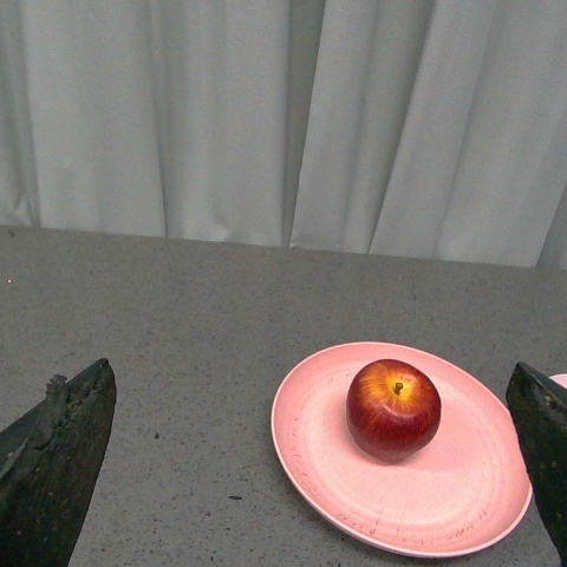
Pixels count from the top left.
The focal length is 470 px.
Which half of the photo should I crop off to remove the apple, right or left?
Answer: Right
Does dragging the apple rightward take it away from the middle of the image?
Answer: Yes
